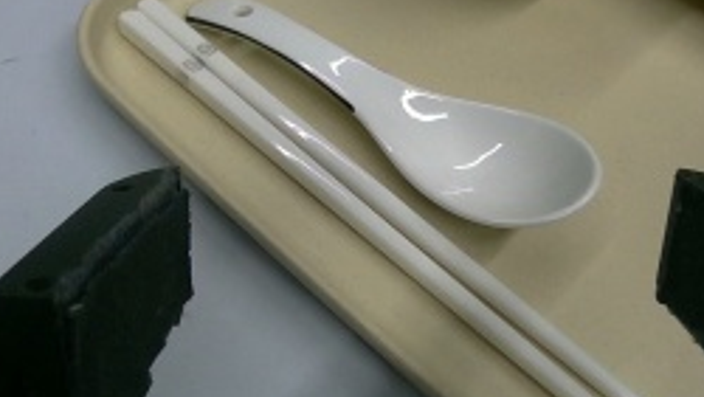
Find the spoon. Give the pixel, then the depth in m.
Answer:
(451, 133), 0.178 m

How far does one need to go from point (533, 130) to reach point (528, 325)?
56 mm

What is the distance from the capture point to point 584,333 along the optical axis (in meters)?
0.161

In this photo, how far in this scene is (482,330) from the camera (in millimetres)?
156

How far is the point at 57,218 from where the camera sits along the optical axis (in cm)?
16.1

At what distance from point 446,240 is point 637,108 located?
96 millimetres

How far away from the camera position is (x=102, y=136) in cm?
17.5

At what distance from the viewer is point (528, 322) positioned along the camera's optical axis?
158mm

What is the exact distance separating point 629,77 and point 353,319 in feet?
0.466

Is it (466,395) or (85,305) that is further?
(466,395)

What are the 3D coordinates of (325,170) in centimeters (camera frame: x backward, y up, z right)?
(-17.5, 0.8, -0.7)

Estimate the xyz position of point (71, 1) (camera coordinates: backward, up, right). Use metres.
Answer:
(-0.202, 0.066, -0.094)

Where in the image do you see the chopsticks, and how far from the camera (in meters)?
(367, 206), 0.171 meters

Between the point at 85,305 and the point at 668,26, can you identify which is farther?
the point at 668,26

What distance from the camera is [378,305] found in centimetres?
15.7

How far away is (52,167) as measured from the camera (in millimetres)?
168

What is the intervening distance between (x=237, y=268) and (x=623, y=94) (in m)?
0.147

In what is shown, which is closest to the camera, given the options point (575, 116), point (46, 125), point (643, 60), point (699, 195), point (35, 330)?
point (35, 330)

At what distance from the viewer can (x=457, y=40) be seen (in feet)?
0.702
